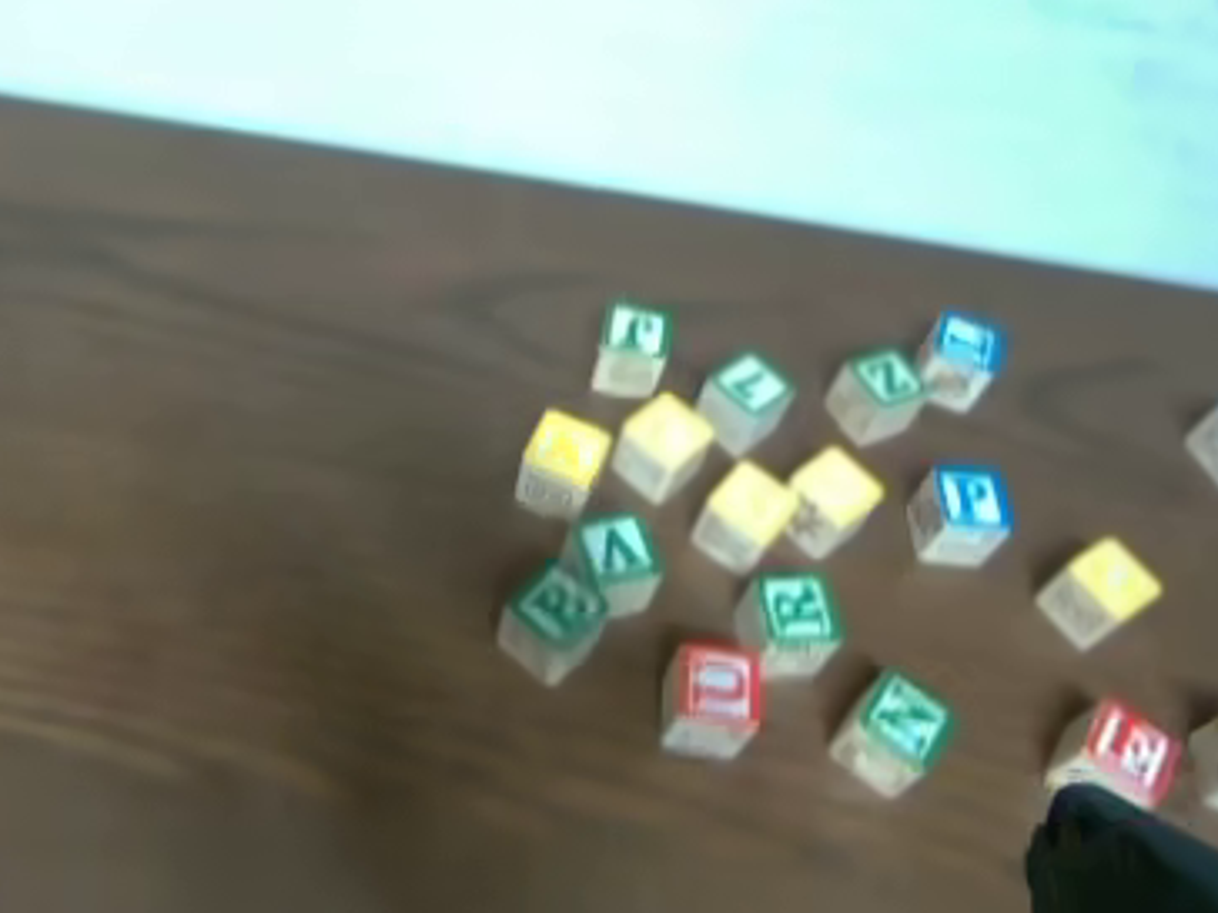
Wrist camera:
How wide does the block located at [711, 680] measure in millimeters?
Answer:
36
